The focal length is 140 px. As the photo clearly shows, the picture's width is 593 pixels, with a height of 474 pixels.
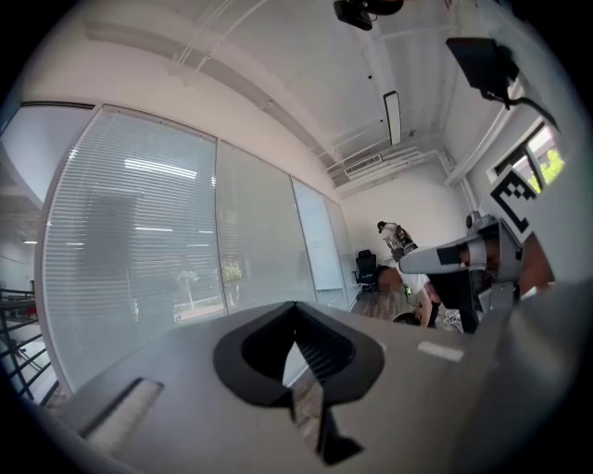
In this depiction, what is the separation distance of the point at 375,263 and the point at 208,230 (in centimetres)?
287.8

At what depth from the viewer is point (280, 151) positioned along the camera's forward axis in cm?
159.9

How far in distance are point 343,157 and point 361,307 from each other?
2935 mm

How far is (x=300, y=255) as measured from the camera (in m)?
1.361

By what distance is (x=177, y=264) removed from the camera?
559mm

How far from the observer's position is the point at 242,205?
3.174ft

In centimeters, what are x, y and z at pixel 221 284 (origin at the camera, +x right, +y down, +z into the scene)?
(-40.7, 26.4, 71.1)

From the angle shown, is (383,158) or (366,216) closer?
(383,158)

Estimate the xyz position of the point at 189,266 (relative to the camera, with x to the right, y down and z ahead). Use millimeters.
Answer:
(-532, 144, 604)

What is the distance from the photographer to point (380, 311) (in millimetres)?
1702

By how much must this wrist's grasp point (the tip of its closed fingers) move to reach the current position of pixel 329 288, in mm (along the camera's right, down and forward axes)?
(424, 582, 1555)

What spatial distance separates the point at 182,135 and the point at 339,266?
2.335 m

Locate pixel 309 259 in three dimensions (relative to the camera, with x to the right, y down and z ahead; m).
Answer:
(0.151, 0.234, 1.466)

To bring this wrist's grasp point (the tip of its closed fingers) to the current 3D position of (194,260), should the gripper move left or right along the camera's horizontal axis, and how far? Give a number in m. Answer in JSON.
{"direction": "left", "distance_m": 0.528}

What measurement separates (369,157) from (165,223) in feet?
10.509

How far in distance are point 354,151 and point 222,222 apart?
2919mm

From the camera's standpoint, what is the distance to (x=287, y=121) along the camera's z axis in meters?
1.802

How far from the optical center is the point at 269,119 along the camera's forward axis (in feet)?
5.269

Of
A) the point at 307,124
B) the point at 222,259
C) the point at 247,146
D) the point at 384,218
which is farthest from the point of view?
the point at 384,218

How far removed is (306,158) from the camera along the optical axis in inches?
86.51

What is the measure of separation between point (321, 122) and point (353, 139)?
0.737 meters

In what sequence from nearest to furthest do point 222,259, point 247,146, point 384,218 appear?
1. point 222,259
2. point 247,146
3. point 384,218

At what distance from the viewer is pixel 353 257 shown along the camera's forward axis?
280.7cm

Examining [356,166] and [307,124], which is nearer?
[307,124]

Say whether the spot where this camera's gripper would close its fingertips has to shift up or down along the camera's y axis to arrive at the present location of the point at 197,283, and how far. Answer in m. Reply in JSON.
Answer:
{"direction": "down", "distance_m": 0.182}

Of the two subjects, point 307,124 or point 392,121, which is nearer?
point 392,121

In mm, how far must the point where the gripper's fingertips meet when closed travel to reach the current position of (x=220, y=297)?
758
